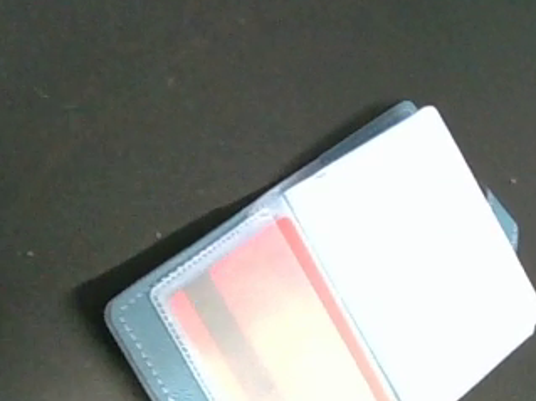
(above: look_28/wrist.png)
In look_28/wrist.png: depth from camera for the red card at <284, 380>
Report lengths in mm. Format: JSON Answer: {"result_mm": 200}
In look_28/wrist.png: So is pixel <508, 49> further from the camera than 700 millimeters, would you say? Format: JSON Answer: {"result": false}
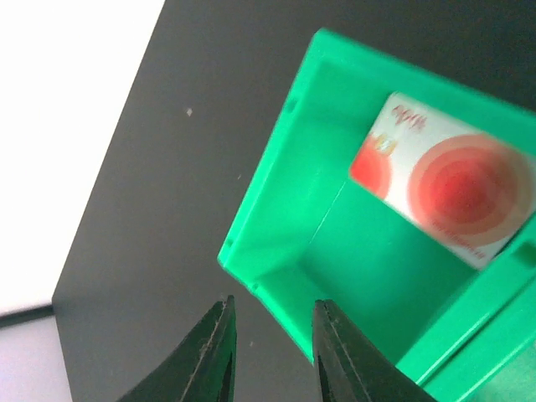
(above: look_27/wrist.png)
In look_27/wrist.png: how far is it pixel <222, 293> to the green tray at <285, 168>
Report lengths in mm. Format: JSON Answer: {"result_mm": 200}
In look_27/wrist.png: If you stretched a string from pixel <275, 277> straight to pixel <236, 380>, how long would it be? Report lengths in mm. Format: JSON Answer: {"result_mm": 154}
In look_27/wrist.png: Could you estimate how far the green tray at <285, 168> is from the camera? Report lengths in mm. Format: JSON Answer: {"result_mm": 176}
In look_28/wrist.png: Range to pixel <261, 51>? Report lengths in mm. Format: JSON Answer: {"result_mm": 237}
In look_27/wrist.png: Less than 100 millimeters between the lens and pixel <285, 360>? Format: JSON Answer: {"result": false}
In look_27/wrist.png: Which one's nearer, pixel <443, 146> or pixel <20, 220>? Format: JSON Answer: {"result": "pixel <443, 146>"}
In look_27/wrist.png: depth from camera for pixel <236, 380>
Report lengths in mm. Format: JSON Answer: {"result_mm": 324}
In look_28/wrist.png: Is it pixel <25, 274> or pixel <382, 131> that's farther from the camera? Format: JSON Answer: {"result": "pixel <382, 131>"}
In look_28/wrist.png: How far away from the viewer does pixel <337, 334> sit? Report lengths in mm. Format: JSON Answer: {"result_mm": 215}
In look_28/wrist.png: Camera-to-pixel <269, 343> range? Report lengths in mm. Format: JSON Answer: {"result_mm": 200}
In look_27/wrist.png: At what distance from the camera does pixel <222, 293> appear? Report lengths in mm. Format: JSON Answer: {"result_mm": 334}
